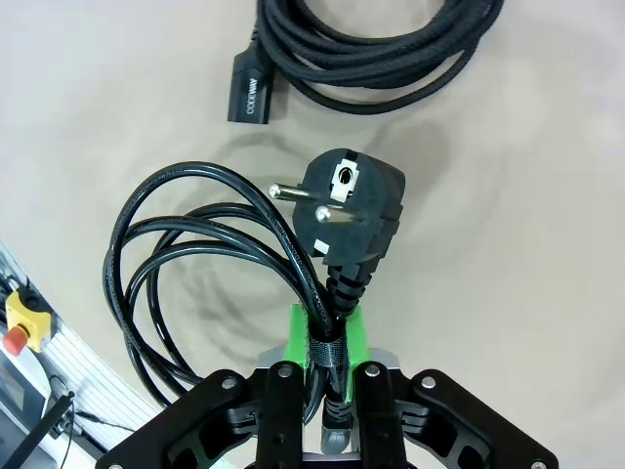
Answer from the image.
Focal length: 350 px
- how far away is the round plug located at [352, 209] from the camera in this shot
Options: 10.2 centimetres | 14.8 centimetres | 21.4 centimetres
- 10.2 centimetres
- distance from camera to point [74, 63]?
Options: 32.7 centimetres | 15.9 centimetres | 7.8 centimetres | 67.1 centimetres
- 15.9 centimetres
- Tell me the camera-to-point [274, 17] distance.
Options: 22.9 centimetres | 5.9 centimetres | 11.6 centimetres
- 11.6 centimetres
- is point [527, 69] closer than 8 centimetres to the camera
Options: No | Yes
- No
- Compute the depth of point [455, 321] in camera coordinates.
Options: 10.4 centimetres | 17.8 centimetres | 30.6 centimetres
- 17.8 centimetres
